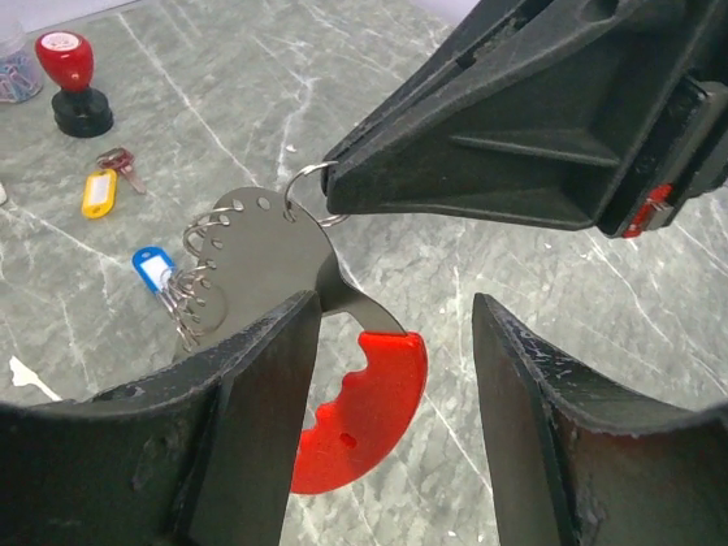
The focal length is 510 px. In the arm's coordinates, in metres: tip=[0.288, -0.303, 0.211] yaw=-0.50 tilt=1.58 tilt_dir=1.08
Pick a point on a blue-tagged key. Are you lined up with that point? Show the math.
Blue-tagged key: pixel (154, 267)
Spot straight below the gripper: (340, 492)
Error right in the picture ~ -0.147 m
Error up in the picture ~ 0.134 m
Picture right, in the arm's axes = (cos(yaw), sin(yaw)) = (cos(-0.50), sin(-0.50)) = (0.878, -0.479)
Picture up, in the arm's axes = (-sin(yaw), cos(yaw)) = (0.479, 0.878)
Move = error right * picture right + error up * picture up = -0.147 * (0.878, -0.479) + 0.134 * (0.479, 0.878) = (-0.065, 0.188) m
New position = tip + move = (0.288, -0.303) + (-0.065, 0.188) = (0.223, -0.115) m
Distance to move = sqrt((-0.065)**2 + 0.188**2) = 0.199 m
Lined up (within 0.02 m)? 0.199 >= 0.02, so no
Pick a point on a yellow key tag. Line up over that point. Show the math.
Yellow key tag: pixel (99, 193)
Spot straight below the gripper: (340, 492)
Error right in the picture ~ -0.203 m
Error up in the picture ~ 0.189 m
Picture right, in the arm's axes = (cos(yaw), sin(yaw)) = (cos(-0.50), sin(-0.50)) = (0.878, -0.479)
Picture up, in the arm's axes = (-sin(yaw), cos(yaw)) = (0.479, 0.878)
Move = error right * picture right + error up * picture up = -0.203 * (0.878, -0.479) + 0.189 * (0.479, 0.878) = (-0.088, 0.263) m
New position = tip + move = (0.288, -0.303) + (-0.088, 0.263) = (0.200, -0.040) m
Distance to move = sqrt((-0.088)**2 + 0.263**2) = 0.277 m
Lined up before moving (within 0.02 m)? 0.277 >= 0.02, so no
